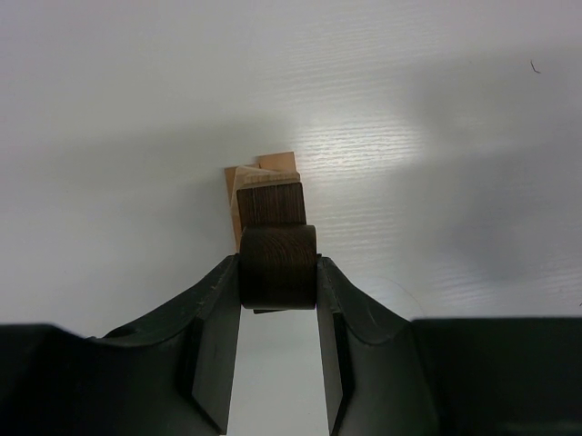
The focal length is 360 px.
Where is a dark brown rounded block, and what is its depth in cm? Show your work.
Location: (277, 263)
Endpoints: (278, 226), (278, 309)
Span in pixels = 309 - 226 = 83 px
Physical span ~ 3.4 cm
Distance from the camera = focal length * physical span / span in pixels = 360 * 3.4 / 83 = 14.7 cm
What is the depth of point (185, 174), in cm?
25.7
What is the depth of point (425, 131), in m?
0.26
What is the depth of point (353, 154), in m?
0.26
